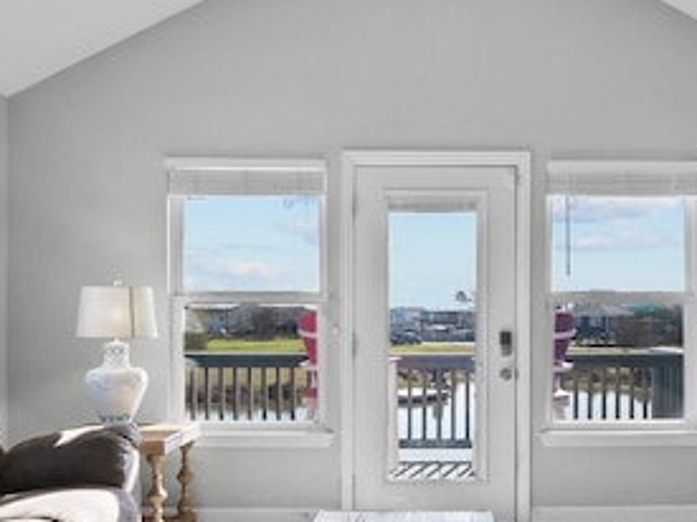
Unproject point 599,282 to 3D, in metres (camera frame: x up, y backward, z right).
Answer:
(-0.12, -5.02, 1.38)

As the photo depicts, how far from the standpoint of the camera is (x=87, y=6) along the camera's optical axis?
15.5 feet

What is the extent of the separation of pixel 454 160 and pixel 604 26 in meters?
1.09

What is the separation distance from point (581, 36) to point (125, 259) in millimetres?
2739

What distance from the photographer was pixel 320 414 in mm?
5071

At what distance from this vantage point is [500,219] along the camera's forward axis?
5016 mm

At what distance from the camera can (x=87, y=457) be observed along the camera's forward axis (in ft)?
12.3

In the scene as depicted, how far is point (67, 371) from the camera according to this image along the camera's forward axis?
5.16m

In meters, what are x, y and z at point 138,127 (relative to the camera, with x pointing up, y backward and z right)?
(0.70, -5.20, -1.11)

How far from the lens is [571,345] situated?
5024 mm

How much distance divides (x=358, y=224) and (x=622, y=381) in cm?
169

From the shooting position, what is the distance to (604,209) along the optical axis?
5029mm

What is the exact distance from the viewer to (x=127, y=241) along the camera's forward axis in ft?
17.0

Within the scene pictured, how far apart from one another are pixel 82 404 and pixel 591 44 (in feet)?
11.1

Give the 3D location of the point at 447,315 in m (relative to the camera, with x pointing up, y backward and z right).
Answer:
(-0.30, -5.04, 0.55)

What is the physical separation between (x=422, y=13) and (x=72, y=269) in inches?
91.9

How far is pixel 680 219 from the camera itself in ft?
16.5

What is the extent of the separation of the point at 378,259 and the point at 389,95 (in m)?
0.88
